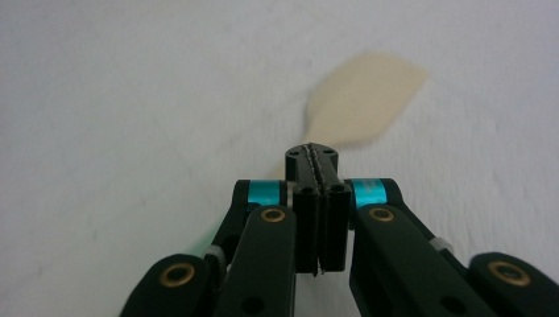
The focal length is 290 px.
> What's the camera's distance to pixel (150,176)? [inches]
5.3 in.
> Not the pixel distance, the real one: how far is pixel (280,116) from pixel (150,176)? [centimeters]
6.7 cm.
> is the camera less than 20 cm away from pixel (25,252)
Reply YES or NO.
YES.
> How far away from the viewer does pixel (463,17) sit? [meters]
0.166 m.
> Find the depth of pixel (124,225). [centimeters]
12.2 cm.
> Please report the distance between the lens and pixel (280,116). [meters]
0.142 m.
